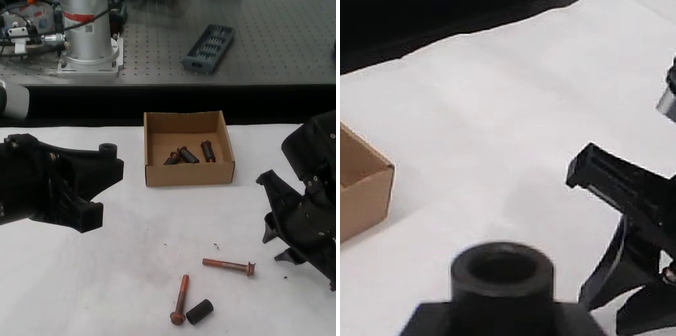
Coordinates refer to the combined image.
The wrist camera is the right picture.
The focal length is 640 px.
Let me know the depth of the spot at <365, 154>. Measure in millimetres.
Looks like 446 millimetres.
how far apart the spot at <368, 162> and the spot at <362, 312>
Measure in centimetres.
I'd say 10.6 centimetres.
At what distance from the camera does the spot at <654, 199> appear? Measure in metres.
0.311 metres.
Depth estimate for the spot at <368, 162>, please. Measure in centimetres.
It's roughly 44.7 centimetres from the lens.
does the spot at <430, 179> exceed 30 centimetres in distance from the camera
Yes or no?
yes
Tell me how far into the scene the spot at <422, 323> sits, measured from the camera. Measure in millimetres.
About 104 millimetres from the camera.
